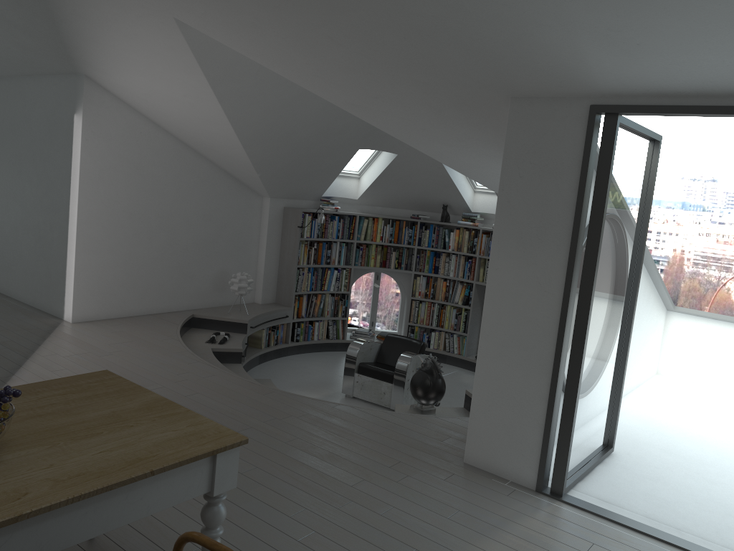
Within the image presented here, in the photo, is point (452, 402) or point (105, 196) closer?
point (105, 196)

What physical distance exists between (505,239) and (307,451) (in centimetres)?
192

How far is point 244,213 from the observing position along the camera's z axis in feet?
27.8

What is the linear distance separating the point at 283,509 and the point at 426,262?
622 centimetres

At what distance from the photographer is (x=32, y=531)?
185 centimetres

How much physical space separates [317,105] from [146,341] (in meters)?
2.98

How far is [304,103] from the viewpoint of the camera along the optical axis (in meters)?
6.53

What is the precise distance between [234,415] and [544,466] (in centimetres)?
224

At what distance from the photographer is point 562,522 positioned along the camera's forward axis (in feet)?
12.0

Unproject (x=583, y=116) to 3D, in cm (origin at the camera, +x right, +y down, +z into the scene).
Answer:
(129, -83, 378)

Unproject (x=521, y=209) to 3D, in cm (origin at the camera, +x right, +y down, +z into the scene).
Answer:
(98, -30, 403)

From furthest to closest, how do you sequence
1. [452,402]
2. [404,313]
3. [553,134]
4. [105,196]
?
[404,313] > [452,402] > [105,196] > [553,134]

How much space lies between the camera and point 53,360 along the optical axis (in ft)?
18.2

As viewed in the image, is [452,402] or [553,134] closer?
[553,134]

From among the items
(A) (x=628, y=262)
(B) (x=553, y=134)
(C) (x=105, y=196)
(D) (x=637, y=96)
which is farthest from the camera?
(A) (x=628, y=262)

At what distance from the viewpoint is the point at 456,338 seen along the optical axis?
927cm

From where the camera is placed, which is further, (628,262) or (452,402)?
(628,262)

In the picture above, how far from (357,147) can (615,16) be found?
5.17 meters

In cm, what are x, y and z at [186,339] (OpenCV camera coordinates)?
(-207, 95, 727)

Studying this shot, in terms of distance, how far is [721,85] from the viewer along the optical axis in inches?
128

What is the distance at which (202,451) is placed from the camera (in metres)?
2.29

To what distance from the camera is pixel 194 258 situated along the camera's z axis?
7.95m

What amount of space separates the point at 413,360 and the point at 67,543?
17.5 feet
